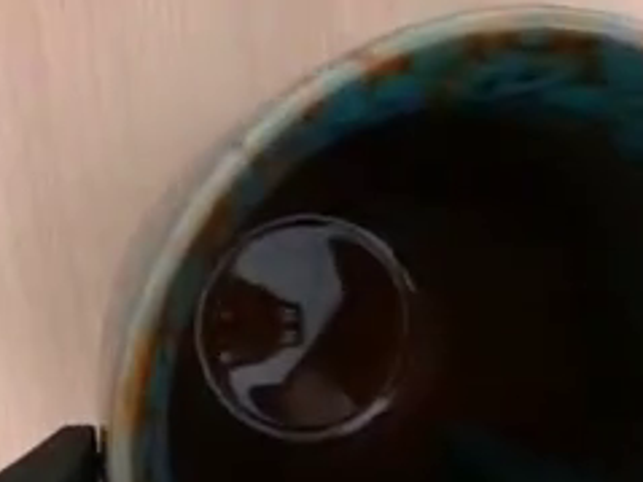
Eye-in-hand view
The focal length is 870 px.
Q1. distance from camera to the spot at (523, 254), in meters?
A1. 0.157 meters

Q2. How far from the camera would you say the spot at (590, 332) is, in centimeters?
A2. 15.0 centimeters

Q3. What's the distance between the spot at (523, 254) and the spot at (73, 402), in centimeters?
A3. 11.0 centimeters

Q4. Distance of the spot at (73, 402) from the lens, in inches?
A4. 7.9 inches

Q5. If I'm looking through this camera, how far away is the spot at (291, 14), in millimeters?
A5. 210 millimeters

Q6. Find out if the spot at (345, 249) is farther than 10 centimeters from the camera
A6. yes

